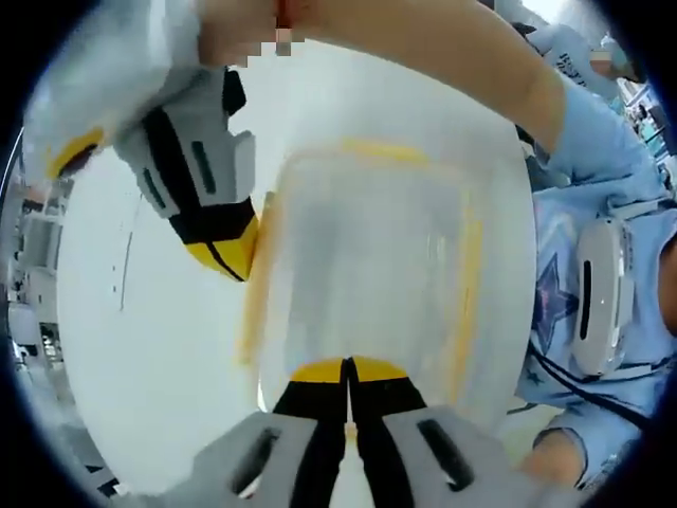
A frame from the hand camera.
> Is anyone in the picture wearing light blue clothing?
Yes, the person on the right has a light blue top on.
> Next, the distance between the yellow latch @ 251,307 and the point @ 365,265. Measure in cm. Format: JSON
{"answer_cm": 11.6}
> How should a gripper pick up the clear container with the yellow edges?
Hold it gently by opposite sides and keep it level while lifting.
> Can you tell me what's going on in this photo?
Grippers with yellow tips are positioned around a translucent container with yellow strips on its edges, on a white table beside a person.
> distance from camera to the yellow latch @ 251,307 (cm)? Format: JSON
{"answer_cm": 19.7}
